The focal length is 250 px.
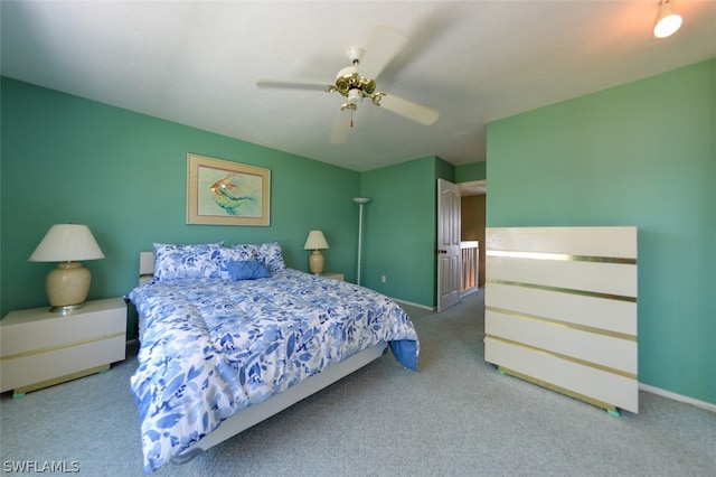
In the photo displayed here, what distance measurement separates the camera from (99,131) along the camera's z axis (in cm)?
242

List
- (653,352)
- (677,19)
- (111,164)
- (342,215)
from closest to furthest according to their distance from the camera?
1. (677,19)
2. (653,352)
3. (111,164)
4. (342,215)

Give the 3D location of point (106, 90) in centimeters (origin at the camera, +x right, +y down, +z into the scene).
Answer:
(-225, -133, 221)

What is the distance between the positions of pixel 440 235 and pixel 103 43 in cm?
394

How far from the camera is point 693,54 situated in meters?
1.69

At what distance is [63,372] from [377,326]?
244 cm

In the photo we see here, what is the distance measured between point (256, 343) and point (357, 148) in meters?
3.01

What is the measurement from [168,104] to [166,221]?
123cm

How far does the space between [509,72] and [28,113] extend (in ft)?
13.2

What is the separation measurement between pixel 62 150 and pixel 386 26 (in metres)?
3.05

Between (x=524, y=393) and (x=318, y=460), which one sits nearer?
(x=318, y=460)

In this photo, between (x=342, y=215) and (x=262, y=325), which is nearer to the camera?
(x=262, y=325)

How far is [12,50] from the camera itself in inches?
69.0

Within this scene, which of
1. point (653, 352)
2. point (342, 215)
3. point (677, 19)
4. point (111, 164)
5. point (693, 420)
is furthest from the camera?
point (342, 215)

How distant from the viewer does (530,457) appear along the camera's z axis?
1350mm

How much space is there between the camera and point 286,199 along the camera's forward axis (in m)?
3.87

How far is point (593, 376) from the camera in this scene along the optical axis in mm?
1754

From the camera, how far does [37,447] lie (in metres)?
1.35

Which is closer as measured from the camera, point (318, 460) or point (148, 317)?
point (318, 460)

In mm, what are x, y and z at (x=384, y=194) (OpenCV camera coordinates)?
(487, -818, 4566)

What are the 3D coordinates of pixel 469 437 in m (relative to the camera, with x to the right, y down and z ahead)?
(0.67, 1.19, 1.48)

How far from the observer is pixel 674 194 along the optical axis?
6.04ft

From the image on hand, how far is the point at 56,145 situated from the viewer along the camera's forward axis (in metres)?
2.24
